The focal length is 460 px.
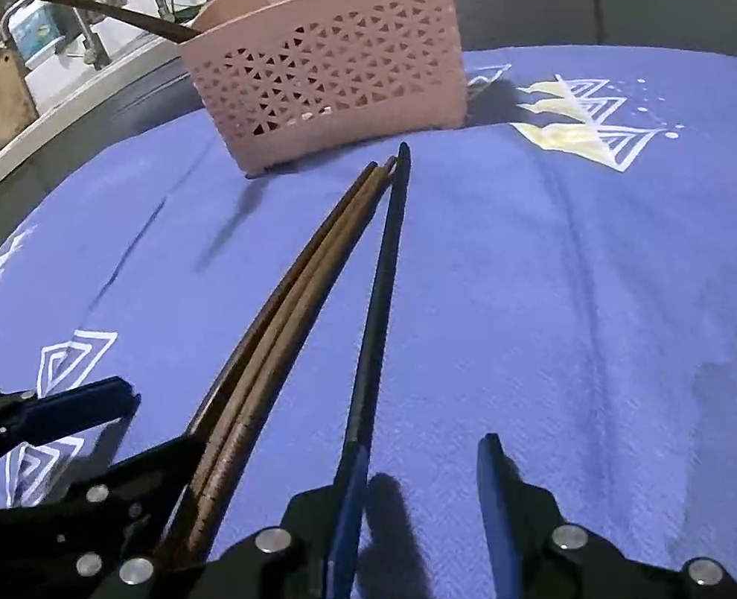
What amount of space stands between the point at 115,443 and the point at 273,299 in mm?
96

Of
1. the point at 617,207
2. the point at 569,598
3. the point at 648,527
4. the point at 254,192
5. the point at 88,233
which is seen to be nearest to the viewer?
the point at 569,598

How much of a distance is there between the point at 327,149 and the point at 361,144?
2.3cm

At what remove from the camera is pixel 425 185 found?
221 mm

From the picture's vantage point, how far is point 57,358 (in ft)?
0.760

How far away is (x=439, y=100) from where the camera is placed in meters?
0.249

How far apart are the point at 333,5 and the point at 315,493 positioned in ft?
0.758

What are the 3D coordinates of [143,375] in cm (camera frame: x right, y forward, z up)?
(-10.6, 19.4, -3.3)

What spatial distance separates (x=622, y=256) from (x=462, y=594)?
13.0 centimetres

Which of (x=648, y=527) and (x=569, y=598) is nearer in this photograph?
(x=569, y=598)

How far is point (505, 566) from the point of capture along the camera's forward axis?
6.7cm

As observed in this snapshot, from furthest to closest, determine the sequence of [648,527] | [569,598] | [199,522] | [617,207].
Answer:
1. [617,207]
2. [199,522]
3. [648,527]
4. [569,598]

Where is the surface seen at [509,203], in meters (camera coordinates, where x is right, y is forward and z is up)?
(0.062, 0.194, 0.044)

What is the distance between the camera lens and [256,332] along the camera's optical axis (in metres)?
0.178

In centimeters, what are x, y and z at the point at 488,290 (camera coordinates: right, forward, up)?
(4.4, 16.3, 0.3)

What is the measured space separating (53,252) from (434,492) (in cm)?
40.8

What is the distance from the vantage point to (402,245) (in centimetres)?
19.5

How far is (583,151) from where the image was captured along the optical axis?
0.208 metres

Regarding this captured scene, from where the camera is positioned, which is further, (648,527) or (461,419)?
(461,419)

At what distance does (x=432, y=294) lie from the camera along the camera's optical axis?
170 mm

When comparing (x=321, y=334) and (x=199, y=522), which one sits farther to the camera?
(x=321, y=334)

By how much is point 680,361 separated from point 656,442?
0.030 m

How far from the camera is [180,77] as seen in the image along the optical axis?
0.674 metres
